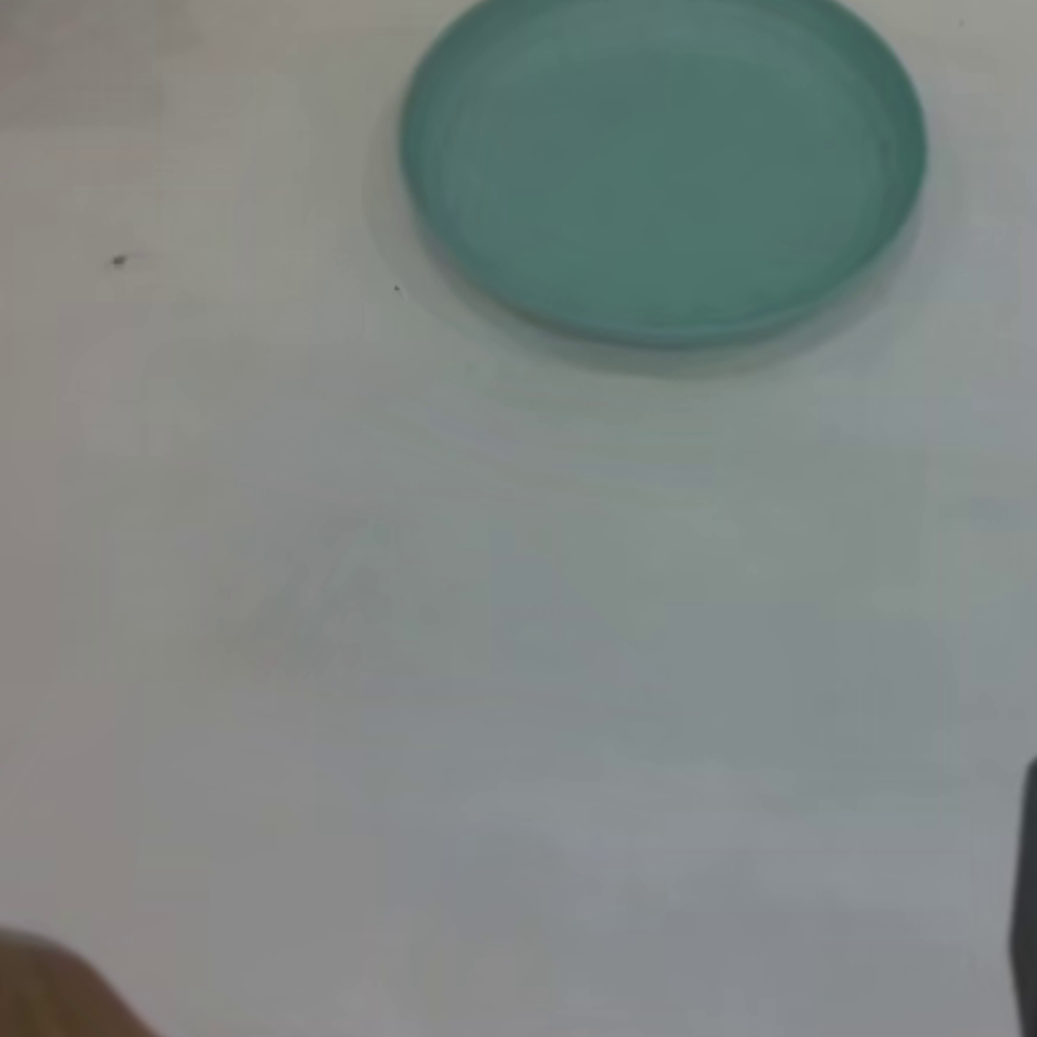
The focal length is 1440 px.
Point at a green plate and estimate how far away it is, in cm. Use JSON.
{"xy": [662, 146], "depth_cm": 57.2}
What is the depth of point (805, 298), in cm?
53.5
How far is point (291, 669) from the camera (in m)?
0.464
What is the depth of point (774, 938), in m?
0.421
